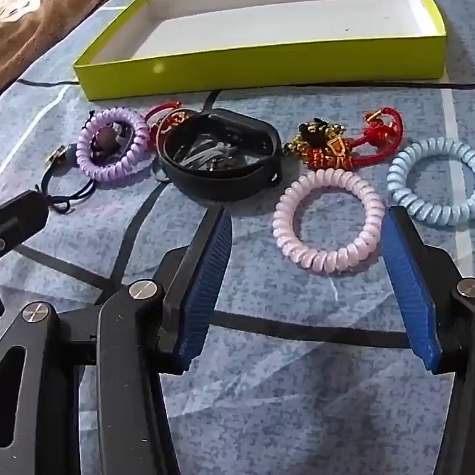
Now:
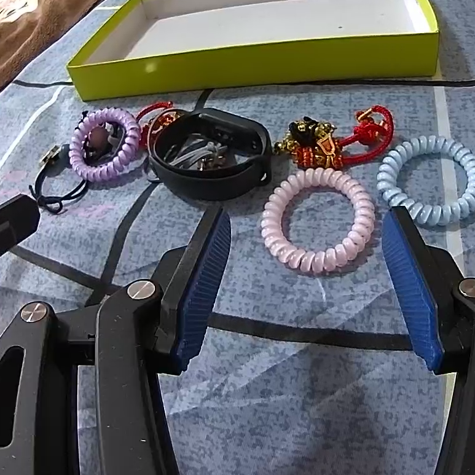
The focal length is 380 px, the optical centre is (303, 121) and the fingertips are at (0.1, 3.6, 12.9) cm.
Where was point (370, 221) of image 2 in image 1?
[380, 221]
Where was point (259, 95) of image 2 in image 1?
[267, 96]
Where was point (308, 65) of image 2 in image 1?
[316, 67]
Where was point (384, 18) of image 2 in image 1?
[390, 20]
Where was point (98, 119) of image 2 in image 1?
[105, 119]
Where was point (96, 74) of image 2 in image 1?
[102, 74]
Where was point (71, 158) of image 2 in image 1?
[78, 158]
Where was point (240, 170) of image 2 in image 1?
[251, 171]
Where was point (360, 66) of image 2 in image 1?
[368, 68]
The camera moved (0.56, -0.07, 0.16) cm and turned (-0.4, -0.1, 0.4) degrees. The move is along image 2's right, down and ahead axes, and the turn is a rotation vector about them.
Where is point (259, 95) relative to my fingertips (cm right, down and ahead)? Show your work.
Match in image 1: (267, 96)
Lens distortion: small
With the camera's turn undone = (267, 96) rotated by (0.4, 0.1, -0.4) degrees = (267, 94)
Parallax in x = 267 - 259 = 8 px, too small to triangulate
Depth ≈ 24.5 cm
Right of the camera = (x - centre x) × depth / focal length = (259 - 303) × 24.5 / 380 = -2.8 cm
Down from the camera = (y - centre y) × depth / focal length = (95 - 121) × 24.5 / 380 = -1.7 cm
Offset = (right, down, depth) - fingertips = (-2.8, -1.7, 24.5) - (0.1, 3.6, 12.9) = (-2.9, -5.3, 11.6) cm
Between the fingers? no
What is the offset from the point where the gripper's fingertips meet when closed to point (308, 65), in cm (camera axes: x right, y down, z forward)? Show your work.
Match in image 1: (316, 67)
Lens distortion: small
With the camera's turn undone = (316, 67) rotated by (0.4, 0.1, -0.4) degrees = (316, 64)
Parallax in x = 316 - 308 = 8 px, too small to triangulate
Depth ≈ 24.0 cm
Right of the camera = (x - centre x) × depth / focal length = (308 - 303) × 24.0 / 380 = 0.3 cm
Down from the camera = (y - centre y) × depth / focal length = (65 - 121) × 24.0 / 380 = -3.5 cm
Offset = (right, down, depth) - fingertips = (0.3, -3.5, 24.0) - (0.1, 3.6, 12.9) = (0.2, -7.1, 11.1) cm
Between the fingers? no
